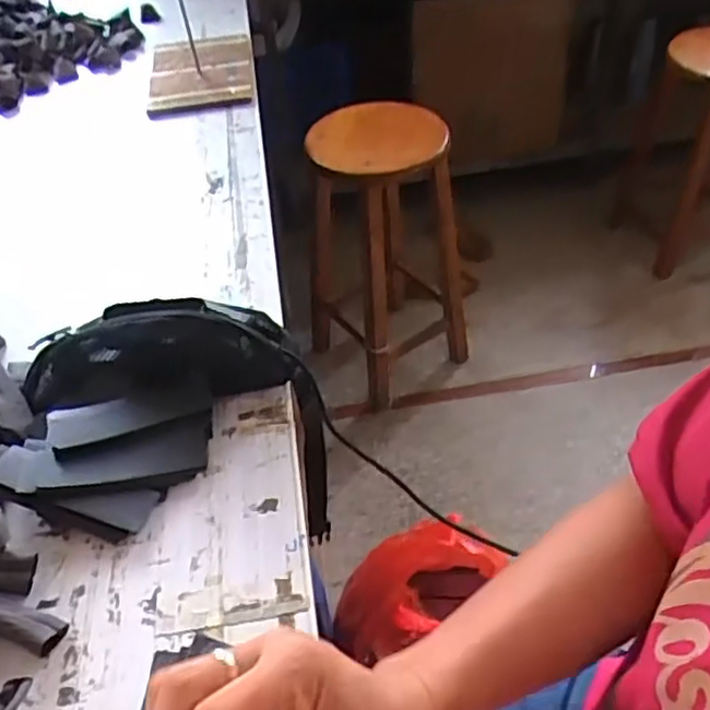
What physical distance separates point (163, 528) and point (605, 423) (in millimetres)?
1255

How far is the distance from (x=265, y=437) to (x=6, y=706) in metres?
0.304

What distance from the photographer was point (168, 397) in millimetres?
734

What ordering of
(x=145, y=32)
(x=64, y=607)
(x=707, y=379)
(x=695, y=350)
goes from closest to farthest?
(x=707, y=379) < (x=64, y=607) < (x=145, y=32) < (x=695, y=350)

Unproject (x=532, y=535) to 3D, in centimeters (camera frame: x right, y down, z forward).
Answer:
(38.3, 39.0, 155.5)

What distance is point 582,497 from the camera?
1.620 metres

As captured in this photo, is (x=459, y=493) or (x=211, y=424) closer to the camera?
(x=211, y=424)

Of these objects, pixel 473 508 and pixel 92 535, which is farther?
pixel 473 508

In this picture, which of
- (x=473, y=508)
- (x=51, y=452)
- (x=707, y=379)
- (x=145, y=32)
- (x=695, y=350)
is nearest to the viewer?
(x=707, y=379)

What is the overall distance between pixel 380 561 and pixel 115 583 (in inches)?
22.76

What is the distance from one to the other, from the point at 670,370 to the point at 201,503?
139.0 centimetres

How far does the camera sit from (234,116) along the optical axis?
119.0cm

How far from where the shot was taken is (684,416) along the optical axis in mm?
419

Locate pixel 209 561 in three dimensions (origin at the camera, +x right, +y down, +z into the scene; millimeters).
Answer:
(-126, 179, 624)

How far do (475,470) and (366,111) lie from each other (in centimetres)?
81.7

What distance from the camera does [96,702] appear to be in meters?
0.550

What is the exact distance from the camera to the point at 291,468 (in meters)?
0.688

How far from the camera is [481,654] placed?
35.5 cm

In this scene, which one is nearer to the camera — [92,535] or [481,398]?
[92,535]

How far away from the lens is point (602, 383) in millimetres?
1728

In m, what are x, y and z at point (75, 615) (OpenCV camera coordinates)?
(-0.231, 0.215, 0.596)

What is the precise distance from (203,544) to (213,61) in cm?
97.2

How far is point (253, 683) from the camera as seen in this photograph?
0.916 ft
